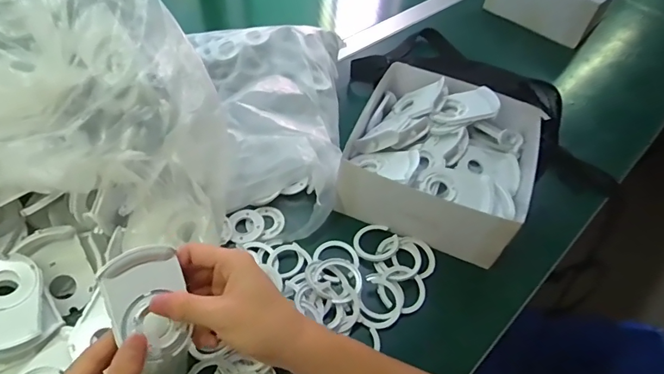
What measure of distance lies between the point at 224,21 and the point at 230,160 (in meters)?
2.477

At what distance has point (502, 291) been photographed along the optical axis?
520 millimetres

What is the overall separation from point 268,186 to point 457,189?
0.690 ft

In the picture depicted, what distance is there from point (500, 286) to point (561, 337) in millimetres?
754

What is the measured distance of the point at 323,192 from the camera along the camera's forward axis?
0.494 metres

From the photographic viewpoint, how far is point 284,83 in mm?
555

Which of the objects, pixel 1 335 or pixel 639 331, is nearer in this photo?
pixel 1 335

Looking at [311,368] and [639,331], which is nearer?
[311,368]

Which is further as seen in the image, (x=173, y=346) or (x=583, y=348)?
(x=583, y=348)

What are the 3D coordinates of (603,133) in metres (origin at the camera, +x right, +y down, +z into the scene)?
(0.448, -0.088, 0.715)

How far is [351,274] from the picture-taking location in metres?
0.476

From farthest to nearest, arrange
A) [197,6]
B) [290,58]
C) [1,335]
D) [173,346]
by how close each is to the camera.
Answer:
[197,6] > [290,58] > [1,335] > [173,346]

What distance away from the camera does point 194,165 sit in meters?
0.467

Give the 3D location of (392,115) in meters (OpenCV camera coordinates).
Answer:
(0.084, -0.099, 0.598)

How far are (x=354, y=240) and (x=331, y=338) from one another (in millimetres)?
176

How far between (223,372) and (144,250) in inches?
5.55

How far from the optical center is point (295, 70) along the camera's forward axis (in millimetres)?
602

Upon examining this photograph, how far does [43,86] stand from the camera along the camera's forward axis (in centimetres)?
39.1

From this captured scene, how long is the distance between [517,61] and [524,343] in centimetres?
71.4

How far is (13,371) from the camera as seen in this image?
38.1 centimetres

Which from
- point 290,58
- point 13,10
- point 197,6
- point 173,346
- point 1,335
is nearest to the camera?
point 173,346

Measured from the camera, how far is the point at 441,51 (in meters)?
0.801

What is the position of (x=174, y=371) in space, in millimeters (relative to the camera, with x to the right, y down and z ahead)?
(-139, 162, 381)
